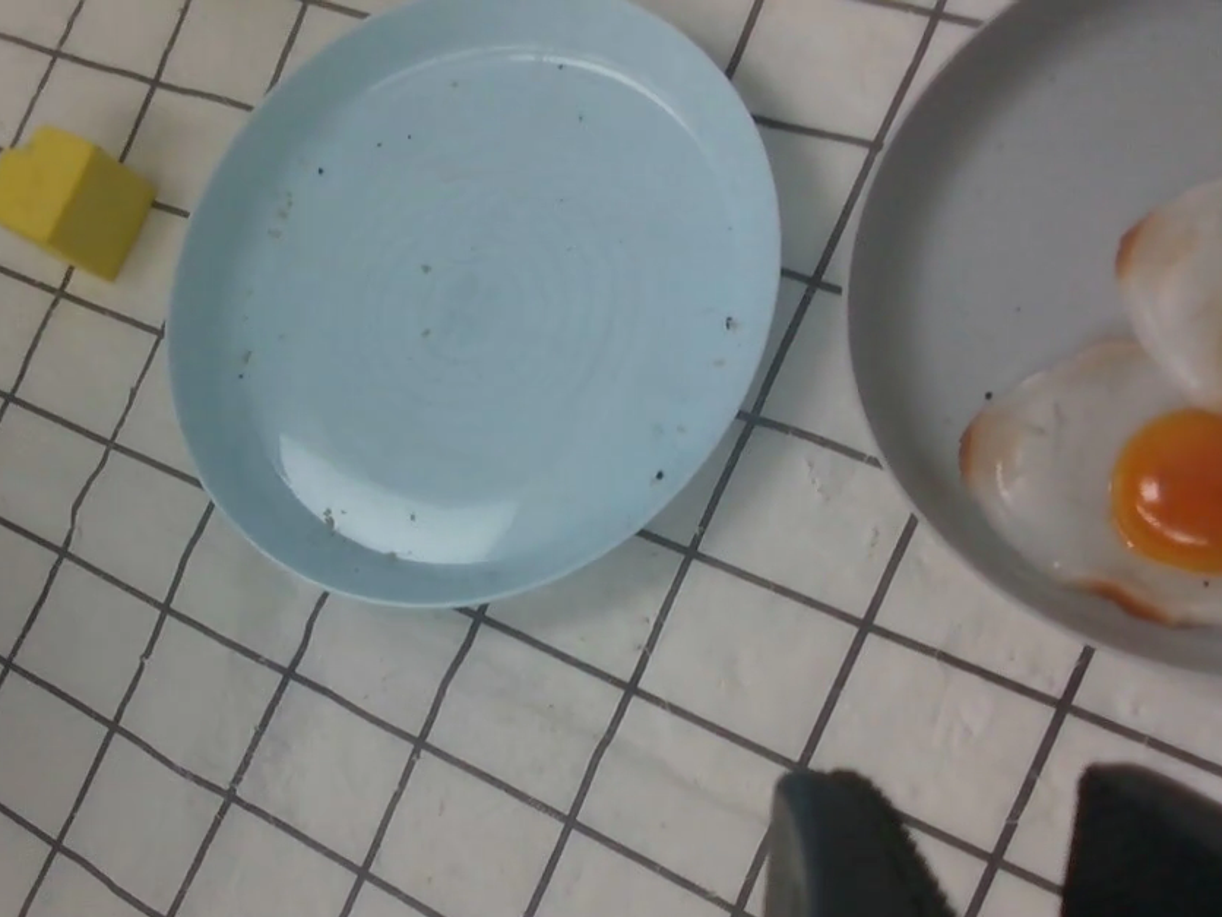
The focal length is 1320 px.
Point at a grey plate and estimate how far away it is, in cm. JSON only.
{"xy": [1064, 126], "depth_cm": 33.7}
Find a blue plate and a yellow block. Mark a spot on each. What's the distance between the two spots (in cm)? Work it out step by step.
Blue plate: pixel (474, 294), depth: about 39.3 cm
Yellow block: pixel (65, 195), depth: about 42.0 cm
Gap across the image: about 13.4 cm
Depth gap = 42.0 - 39.3 = 2.7 cm
Distance = sqrt(gap across the image^2 + depth gap^2) = sqrt(13.4^2 + 2.7^2) = 13.7 cm
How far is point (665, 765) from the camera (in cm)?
34.5
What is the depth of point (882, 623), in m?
0.33
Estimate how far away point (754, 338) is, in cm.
34.6
